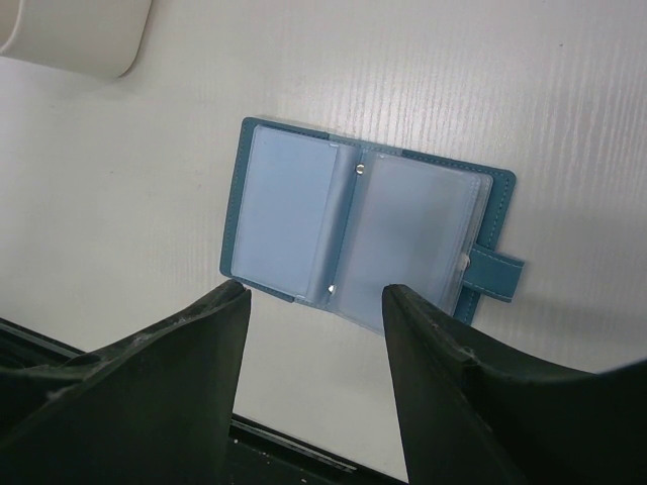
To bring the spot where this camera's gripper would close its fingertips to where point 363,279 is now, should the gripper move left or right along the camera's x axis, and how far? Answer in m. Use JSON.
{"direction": "right", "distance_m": 0.026}

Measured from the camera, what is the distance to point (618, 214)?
0.178 m

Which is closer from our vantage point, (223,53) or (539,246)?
(539,246)

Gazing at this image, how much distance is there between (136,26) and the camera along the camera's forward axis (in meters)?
0.269

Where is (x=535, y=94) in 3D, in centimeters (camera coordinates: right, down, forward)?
(10.1, -6.8, 18.5)

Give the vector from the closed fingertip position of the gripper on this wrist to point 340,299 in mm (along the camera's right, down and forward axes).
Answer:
(14, 16, 80)

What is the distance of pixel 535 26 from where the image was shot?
0.596 ft

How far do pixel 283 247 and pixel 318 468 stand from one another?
151mm

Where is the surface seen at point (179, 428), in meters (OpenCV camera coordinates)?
(-0.028, 0.038, 0.078)

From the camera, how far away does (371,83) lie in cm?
21.6

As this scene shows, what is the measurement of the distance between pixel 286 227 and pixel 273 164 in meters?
0.038

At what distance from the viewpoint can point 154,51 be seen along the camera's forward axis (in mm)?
274

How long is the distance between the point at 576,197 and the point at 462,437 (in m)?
0.159

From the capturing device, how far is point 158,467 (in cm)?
7.3

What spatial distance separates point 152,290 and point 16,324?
0.191 m

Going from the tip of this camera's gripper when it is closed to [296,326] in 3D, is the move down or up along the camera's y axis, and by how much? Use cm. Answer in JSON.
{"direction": "down", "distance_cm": 3.7}

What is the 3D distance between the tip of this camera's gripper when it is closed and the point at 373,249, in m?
0.074

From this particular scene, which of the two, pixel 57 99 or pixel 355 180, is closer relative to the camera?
pixel 355 180

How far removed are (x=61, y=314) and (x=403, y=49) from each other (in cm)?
35.6

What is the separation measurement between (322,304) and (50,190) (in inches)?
10.54

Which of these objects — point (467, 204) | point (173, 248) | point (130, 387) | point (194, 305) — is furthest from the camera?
point (173, 248)

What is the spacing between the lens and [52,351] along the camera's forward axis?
1.194 feet

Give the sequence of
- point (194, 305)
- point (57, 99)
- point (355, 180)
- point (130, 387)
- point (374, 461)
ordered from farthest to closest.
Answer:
1. point (57, 99)
2. point (374, 461)
3. point (355, 180)
4. point (194, 305)
5. point (130, 387)

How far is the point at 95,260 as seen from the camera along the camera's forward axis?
0.326m

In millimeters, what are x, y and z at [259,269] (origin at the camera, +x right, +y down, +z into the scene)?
(-38, 18, 246)

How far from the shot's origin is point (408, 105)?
0.687 ft

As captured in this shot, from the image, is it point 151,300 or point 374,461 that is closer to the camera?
point 374,461
